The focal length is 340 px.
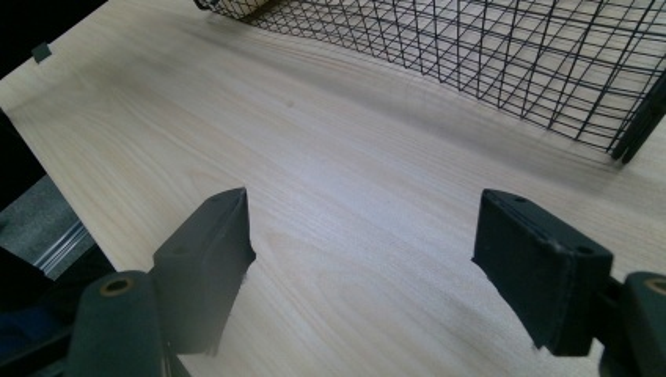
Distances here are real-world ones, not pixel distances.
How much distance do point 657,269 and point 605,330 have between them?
0.094 meters

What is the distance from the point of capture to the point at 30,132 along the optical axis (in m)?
0.320

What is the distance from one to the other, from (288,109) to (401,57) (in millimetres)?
84

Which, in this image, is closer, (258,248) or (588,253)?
(588,253)

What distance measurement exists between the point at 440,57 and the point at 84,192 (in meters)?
0.266

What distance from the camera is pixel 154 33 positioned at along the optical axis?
359 mm

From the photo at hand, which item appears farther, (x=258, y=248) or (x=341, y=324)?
(x=258, y=248)

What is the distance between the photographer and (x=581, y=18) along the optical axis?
0.203 meters

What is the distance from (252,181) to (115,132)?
0.501 ft

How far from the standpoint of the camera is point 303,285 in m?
0.164

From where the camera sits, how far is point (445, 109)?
0.646ft

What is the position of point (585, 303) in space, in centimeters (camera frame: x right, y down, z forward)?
(5.0, 2.3, 6.7)

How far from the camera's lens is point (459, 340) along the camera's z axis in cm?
13.4

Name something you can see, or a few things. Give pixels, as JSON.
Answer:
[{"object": "basket", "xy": [509, 54]}]

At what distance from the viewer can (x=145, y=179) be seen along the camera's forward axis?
236 millimetres

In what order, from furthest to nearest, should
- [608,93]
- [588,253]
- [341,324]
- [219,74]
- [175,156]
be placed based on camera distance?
[219,74], [175,156], [608,93], [341,324], [588,253]

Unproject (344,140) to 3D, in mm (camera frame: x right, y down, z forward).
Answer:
(7, -28, 205)

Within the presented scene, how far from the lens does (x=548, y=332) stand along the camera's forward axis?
0.235 ft
